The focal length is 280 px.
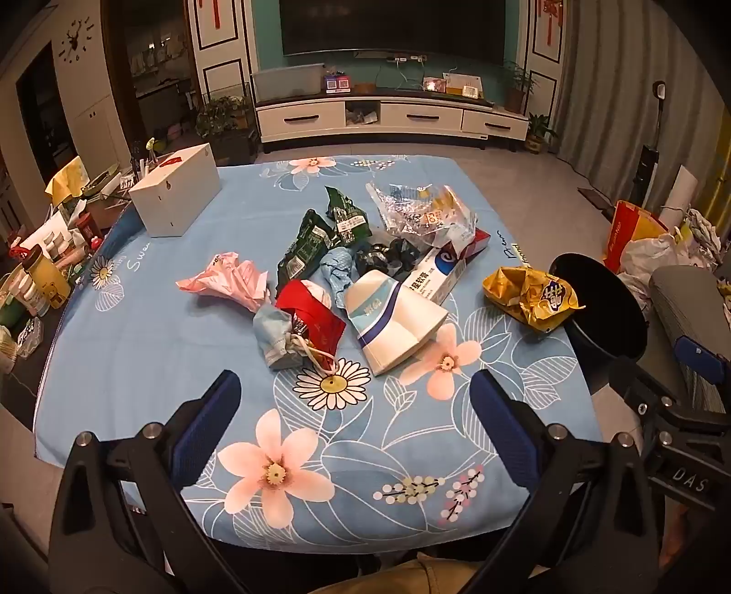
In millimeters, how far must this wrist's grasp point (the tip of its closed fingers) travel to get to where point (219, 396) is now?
64

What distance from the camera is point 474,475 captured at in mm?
200

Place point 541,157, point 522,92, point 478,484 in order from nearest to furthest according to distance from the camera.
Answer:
point 478,484 < point 522,92 < point 541,157

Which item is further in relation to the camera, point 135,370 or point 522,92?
point 522,92

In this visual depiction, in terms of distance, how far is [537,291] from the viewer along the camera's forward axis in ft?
0.884

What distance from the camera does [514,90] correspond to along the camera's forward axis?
156.0 centimetres

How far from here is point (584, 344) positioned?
0.267m

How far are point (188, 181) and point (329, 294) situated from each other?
1.224ft

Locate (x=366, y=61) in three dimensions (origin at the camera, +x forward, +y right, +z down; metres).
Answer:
(1.540, 0.091, -1.704)

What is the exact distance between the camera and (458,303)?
1.087 feet

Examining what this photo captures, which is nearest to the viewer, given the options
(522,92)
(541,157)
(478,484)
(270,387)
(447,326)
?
(478,484)

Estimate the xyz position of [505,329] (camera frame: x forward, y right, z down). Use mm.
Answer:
(303, 184, 42)

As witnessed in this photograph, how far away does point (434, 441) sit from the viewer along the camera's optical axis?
0.227 metres

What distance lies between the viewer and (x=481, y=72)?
1.549 metres

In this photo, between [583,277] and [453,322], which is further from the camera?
[583,277]

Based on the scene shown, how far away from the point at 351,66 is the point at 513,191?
1.451 m

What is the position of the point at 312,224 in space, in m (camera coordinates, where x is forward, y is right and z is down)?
(0.387, -0.059, -0.098)

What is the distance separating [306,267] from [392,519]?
0.294m

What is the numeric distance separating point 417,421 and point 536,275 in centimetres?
20.1

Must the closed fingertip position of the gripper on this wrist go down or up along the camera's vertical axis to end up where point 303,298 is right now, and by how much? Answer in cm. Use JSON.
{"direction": "up", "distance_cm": 3.1}

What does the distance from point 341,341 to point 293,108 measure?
6.044 feet

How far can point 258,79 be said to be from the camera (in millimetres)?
1430

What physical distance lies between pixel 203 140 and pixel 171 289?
1.862m

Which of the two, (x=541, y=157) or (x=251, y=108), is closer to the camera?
(x=251, y=108)

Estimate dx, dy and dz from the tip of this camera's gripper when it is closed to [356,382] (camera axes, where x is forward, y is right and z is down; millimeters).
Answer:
(141, 3, 54)

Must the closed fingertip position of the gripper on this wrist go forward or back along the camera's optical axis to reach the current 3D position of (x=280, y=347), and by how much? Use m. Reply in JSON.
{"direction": "forward", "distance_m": 0.102}

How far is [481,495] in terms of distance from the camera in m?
0.186
